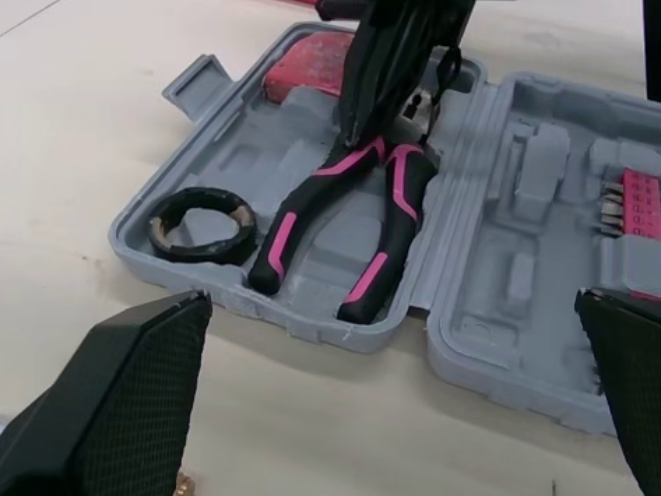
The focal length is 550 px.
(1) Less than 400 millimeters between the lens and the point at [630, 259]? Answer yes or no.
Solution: yes
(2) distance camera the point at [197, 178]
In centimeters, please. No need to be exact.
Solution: 25
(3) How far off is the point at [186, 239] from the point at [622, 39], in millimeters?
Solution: 340
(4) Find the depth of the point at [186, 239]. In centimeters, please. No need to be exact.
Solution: 23
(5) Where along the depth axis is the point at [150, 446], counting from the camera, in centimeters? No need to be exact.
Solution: 7
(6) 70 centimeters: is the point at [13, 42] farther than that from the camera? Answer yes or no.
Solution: no
